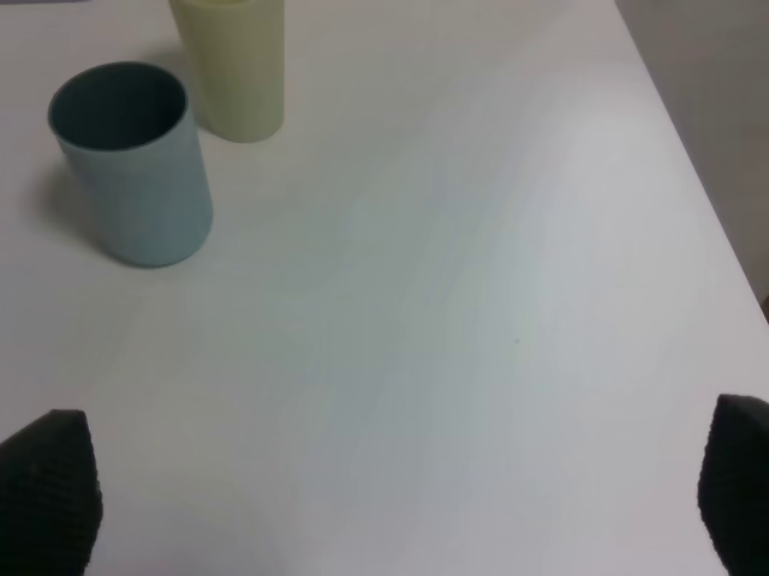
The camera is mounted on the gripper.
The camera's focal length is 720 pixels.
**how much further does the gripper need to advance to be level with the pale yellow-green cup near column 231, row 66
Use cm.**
35 cm from the fingertips.

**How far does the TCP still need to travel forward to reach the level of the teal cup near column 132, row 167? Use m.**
0.25 m ahead.

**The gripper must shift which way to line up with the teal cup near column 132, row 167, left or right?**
That's left.

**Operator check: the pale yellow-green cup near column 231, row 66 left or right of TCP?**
Left, as far as I can tell.

